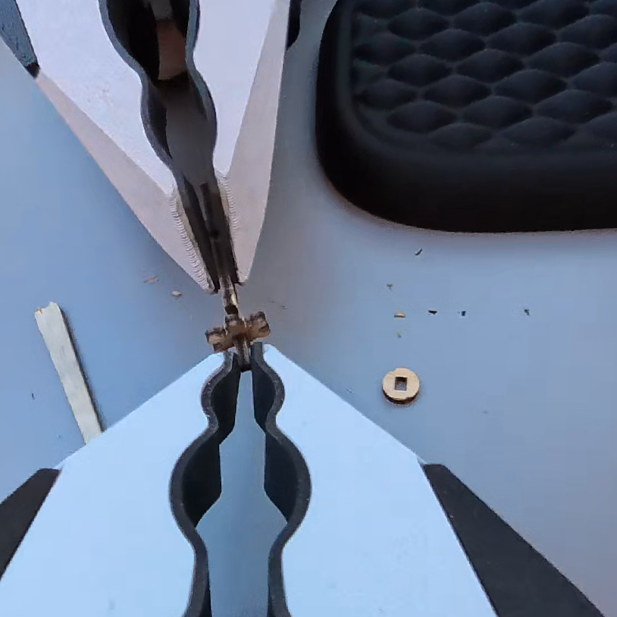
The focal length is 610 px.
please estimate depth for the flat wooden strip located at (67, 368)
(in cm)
Somewhere near 18.1 centimetres.
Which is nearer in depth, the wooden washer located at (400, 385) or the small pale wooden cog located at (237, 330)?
The closer one is the small pale wooden cog.
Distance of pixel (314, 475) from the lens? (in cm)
Depth: 9.1 centimetres.
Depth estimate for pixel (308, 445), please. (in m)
I'd estimate 0.098 metres.
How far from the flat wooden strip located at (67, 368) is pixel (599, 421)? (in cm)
Roughly 15.1 centimetres in a straight line.
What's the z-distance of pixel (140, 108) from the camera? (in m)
Looks like 0.147 metres.
